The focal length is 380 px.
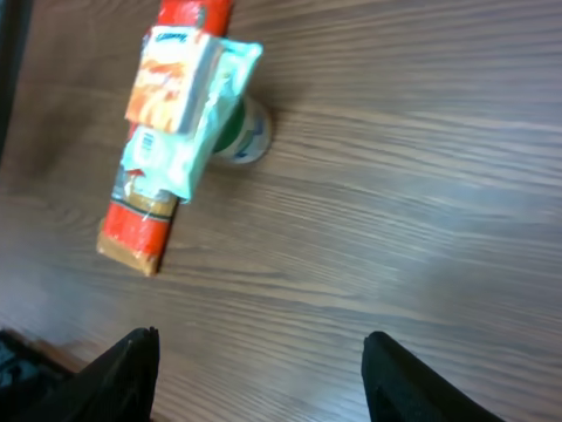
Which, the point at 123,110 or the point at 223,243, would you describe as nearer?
the point at 223,243

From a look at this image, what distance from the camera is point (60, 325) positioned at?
491 mm

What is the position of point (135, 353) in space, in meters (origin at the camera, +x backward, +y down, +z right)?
(-0.080, 0.031, -0.031)

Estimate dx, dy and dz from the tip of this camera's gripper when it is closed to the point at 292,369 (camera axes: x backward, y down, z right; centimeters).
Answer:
(-26.2, 11.5, 1.5)

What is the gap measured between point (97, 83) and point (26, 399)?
1.292 feet

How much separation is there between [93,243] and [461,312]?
0.419 metres

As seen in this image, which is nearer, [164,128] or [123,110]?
[164,128]

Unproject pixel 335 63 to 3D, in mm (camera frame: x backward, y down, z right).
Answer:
(-355, -137, 50)

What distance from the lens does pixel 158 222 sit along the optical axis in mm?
400

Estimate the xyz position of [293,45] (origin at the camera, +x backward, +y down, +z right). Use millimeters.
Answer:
(-374, -164, 12)

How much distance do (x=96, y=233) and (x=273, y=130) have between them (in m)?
0.269

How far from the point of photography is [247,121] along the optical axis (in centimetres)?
32.5

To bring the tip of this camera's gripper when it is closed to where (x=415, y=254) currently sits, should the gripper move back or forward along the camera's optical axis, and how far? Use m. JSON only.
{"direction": "forward", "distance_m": 0.225}

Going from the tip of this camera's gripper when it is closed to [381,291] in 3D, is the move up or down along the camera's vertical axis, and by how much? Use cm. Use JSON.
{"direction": "down", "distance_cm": 3.4}

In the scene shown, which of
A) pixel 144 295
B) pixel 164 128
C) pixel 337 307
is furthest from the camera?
pixel 144 295

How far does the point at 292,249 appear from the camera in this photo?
36.4 centimetres

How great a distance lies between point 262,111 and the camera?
1.168 ft

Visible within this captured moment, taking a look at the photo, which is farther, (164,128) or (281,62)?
(281,62)

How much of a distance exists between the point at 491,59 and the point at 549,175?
0.100m

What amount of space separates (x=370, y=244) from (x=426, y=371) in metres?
0.267

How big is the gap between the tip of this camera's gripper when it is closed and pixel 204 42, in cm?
23.0

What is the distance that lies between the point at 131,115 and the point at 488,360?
328 millimetres

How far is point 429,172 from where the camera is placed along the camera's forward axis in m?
0.318

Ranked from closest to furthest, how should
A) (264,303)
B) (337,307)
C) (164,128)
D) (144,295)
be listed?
(164,128)
(337,307)
(264,303)
(144,295)

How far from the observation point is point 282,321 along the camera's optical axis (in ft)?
1.191

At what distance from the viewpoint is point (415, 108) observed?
0.325 m

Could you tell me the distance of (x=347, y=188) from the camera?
34.5 cm
